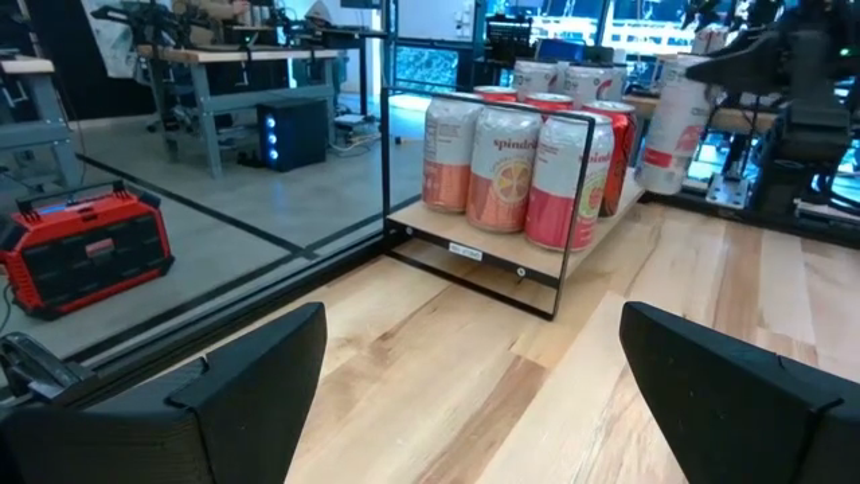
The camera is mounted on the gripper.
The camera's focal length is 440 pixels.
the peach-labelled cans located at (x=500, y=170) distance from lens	398mm
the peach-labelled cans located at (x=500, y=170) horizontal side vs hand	right
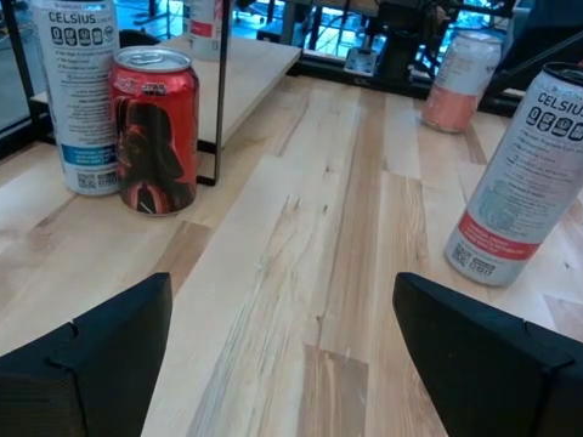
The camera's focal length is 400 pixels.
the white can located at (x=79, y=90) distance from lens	282mm
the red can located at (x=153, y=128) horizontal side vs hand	left
